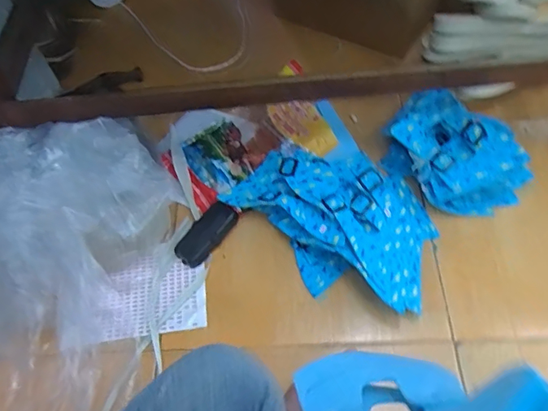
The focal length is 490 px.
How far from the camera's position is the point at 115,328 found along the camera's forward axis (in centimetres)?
69.4

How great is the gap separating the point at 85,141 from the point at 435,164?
0.53 metres

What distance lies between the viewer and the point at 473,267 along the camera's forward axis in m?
0.72

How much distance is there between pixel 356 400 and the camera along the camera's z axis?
0.34 m

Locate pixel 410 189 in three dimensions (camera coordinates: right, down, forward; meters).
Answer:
(0.223, -0.026, 0.802)

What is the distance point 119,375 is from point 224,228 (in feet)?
0.84

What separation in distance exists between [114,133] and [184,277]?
0.789 ft

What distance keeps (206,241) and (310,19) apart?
566 millimetres

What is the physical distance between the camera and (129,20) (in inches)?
42.76

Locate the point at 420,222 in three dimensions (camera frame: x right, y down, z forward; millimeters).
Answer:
(227, 26, 756)

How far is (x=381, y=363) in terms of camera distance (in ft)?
1.20

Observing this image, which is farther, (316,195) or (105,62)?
(105,62)

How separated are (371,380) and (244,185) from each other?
495mm

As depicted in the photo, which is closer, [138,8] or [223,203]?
[223,203]

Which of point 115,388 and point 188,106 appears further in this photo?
point 188,106

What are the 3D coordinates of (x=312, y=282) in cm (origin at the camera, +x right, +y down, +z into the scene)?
(5.7, 11.3, 71.7)

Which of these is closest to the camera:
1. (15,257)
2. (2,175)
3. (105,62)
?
(15,257)

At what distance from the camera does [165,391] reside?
18.59 inches

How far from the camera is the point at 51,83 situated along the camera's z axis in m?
0.99

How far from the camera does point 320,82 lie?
0.69 meters

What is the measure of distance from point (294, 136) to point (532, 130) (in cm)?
41.8

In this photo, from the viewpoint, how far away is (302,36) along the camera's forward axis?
39.87 inches

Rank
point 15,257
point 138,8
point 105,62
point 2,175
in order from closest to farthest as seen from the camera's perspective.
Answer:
point 15,257 < point 2,175 < point 105,62 < point 138,8
